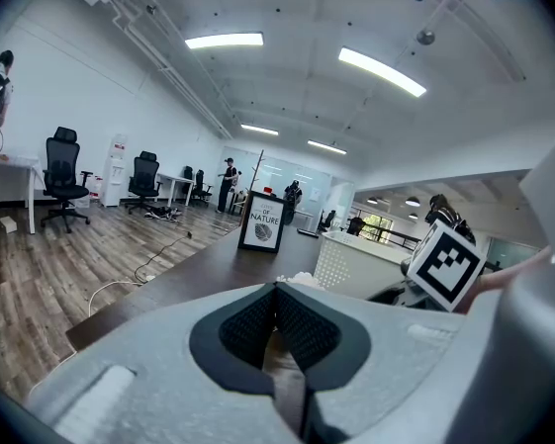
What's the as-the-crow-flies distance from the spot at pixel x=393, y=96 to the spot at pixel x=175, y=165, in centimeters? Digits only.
546
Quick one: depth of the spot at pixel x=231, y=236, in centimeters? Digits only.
59
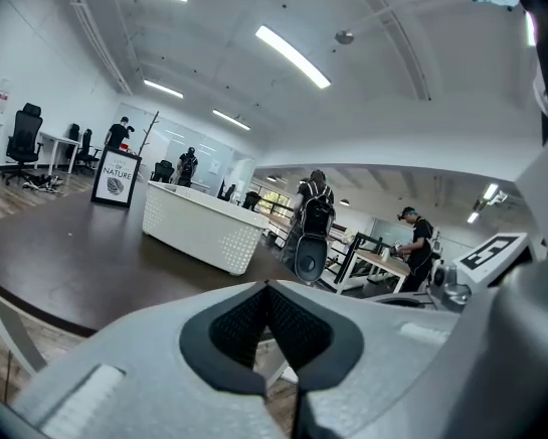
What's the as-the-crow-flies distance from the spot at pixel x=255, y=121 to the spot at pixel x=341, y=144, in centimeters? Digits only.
326
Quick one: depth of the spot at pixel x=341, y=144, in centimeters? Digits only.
294
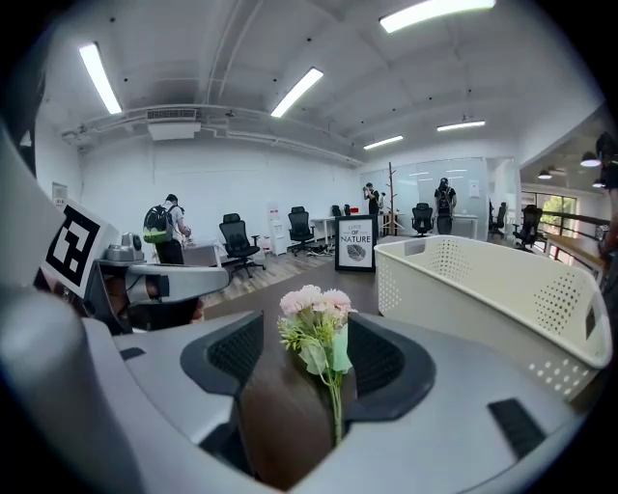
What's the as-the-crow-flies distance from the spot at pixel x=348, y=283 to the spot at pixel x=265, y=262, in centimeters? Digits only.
296
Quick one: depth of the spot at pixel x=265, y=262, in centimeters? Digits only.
319
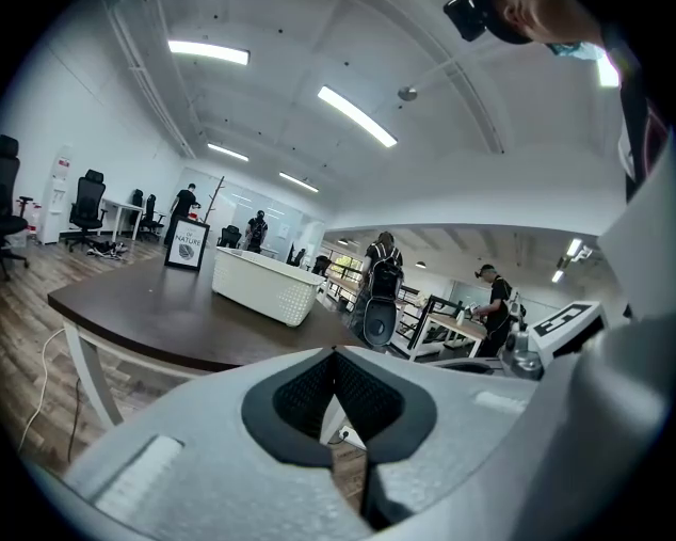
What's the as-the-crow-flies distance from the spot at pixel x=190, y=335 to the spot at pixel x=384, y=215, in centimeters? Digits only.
404
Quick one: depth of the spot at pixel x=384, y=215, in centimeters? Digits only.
372
